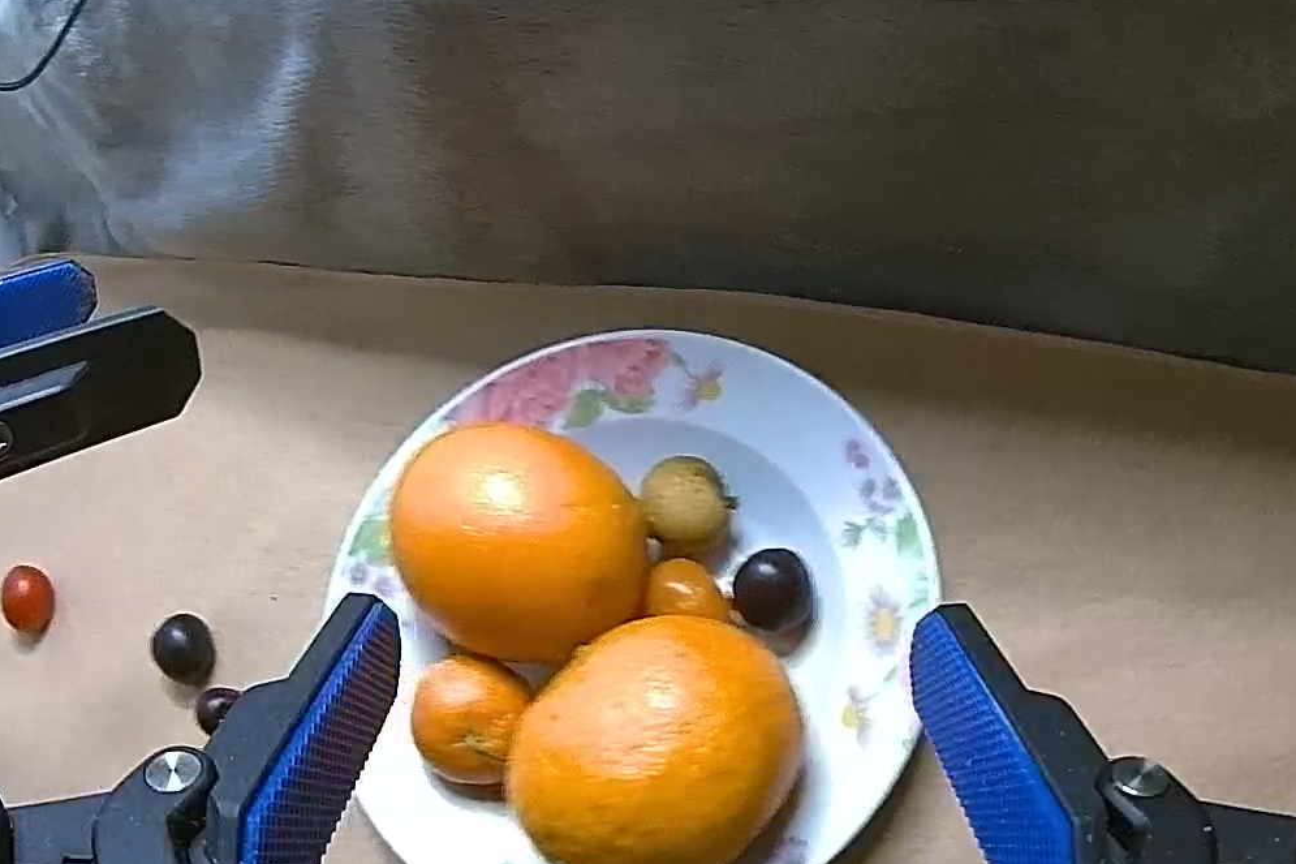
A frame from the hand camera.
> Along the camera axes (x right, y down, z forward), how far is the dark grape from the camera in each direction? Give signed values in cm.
(3.2, 5.0, 20.9)
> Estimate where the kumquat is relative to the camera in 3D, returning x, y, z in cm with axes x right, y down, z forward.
(1.0, 5.2, 21.4)
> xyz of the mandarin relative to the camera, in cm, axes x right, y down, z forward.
(-4.8, 8.4, 19.6)
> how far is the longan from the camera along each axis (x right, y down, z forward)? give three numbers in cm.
(1.0, 2.7, 22.5)
